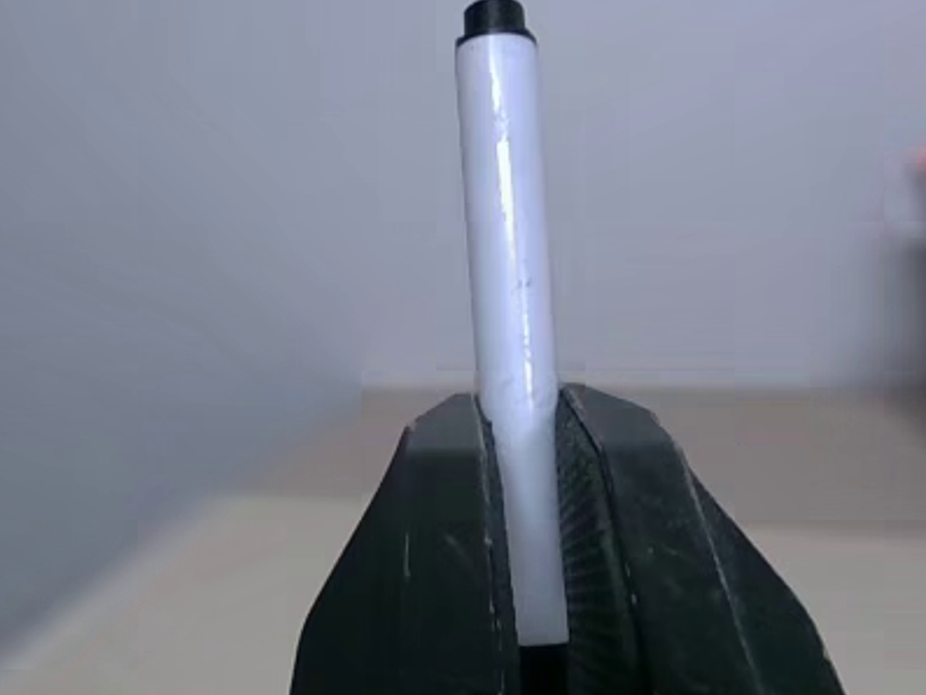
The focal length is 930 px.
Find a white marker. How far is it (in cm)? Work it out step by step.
Pixel: (500, 241)
Endpoints: (494, 26), (536, 645)
Span in the image = sqrt((536 - 494)^2 + (645 - 26)^2) = 620 px
Physical span: about 6.7 cm
Distance = focal length * physical span / span in the image = 930 * 6.7 / 620 = 10.1 cm
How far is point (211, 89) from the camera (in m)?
0.779
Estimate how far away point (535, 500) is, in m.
0.091
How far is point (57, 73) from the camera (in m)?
0.821
